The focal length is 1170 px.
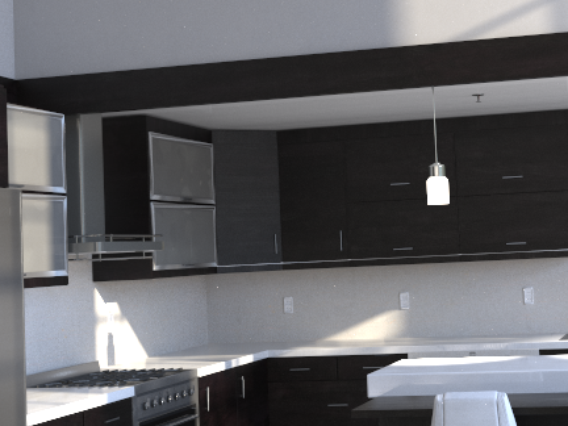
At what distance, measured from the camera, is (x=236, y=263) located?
7.48m

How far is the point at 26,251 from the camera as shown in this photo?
17.6ft

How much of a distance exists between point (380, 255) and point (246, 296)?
1120 millimetres

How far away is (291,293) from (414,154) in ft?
4.40

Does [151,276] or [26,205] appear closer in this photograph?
[26,205]

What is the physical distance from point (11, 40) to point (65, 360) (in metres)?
1.69

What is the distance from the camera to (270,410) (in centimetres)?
727

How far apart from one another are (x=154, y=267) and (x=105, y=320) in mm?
473

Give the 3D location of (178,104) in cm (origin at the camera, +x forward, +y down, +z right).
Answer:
(567, -52, -50)

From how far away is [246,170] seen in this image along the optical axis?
7.55 meters

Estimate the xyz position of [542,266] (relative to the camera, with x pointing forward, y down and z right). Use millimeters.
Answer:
(7386, 345, 1658)

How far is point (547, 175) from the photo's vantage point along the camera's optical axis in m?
7.06

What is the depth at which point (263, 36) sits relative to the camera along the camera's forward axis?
5565mm

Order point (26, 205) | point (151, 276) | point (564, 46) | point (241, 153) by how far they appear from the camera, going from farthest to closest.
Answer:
point (241, 153), point (151, 276), point (26, 205), point (564, 46)

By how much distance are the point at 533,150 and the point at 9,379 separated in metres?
3.72

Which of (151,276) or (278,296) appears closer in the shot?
(151,276)

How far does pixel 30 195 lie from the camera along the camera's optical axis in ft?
17.8

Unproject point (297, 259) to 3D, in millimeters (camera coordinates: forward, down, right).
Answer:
(7588, 300, 93)

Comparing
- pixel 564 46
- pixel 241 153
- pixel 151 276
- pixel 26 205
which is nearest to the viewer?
pixel 564 46

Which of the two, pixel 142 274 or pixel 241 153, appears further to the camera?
pixel 241 153

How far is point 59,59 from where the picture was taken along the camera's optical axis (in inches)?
233

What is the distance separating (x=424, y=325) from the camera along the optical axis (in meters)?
7.64

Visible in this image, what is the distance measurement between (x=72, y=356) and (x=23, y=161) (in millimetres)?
1450
